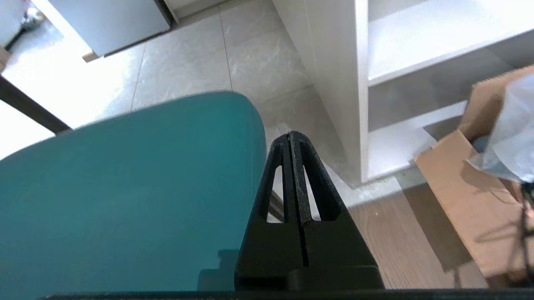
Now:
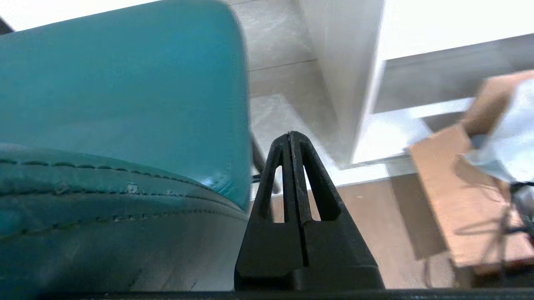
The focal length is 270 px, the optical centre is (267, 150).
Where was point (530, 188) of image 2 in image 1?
out of view
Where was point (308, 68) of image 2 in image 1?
[307, 94]
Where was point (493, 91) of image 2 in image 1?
[484, 93]
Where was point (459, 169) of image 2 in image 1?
[468, 175]
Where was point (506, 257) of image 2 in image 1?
[530, 262]
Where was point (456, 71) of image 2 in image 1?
[450, 75]
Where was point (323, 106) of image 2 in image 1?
[326, 129]
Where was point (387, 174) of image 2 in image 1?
[399, 187]
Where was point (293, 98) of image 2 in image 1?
[297, 125]
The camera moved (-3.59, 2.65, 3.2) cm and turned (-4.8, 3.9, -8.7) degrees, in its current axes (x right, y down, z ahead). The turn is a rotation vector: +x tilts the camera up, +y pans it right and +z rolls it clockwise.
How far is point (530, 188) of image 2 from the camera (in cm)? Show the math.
Match in image 1: out of view, so can't triangulate
Estimated depth ~ 51.0 cm
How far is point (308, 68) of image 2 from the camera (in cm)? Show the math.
Match in image 1: (307, 94)
Lens distortion: small
Corrected for the turn = (307, 94) rotated by (4.8, -3.9, 8.7) degrees = (299, 76)
Parallax in x = 299 - 308 = -9 px, too small to triangulate
Estimated depth ~ 115.3 cm
